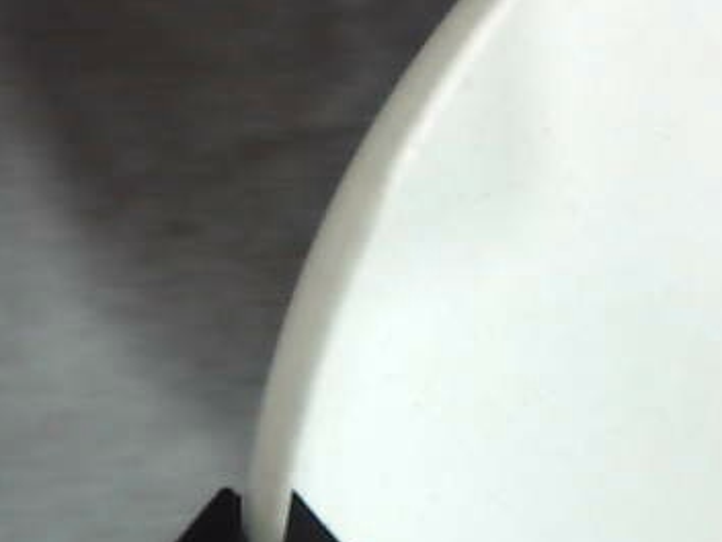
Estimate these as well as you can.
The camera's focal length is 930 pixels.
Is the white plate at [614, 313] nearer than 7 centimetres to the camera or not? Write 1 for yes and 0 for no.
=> 0
